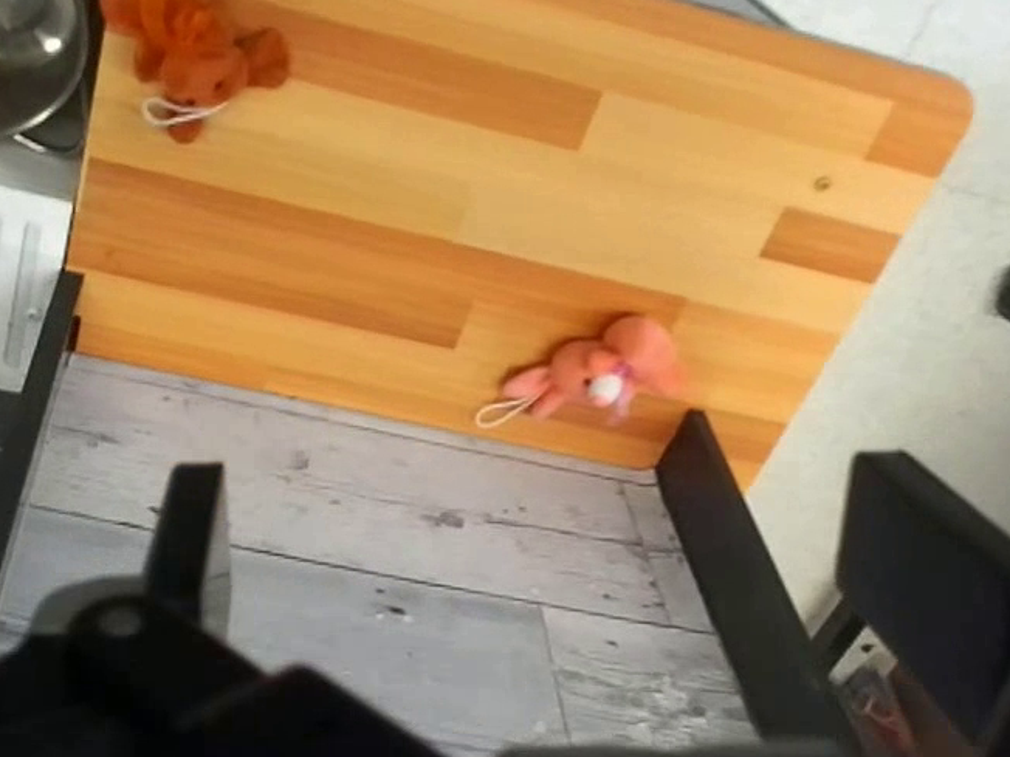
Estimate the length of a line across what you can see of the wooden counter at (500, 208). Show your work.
Actual size ≈ 37.9 cm
Edge pixels: (98, 96), (860, 309)
Apparent size = √((860 - 98)² + (309 - 96)²) = 791 px
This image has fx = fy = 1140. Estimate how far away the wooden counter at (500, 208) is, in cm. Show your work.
Depth = focal length × actual size / apparent size = 1140 × 37.9 / 791 = 54.6 cm
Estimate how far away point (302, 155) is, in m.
0.515
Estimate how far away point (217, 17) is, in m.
0.450
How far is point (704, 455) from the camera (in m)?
0.579
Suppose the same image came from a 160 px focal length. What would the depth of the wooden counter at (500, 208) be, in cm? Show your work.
Depth = focal length × actual size / apparent size = 160 × 37.9 / 791 = 7.7 cm
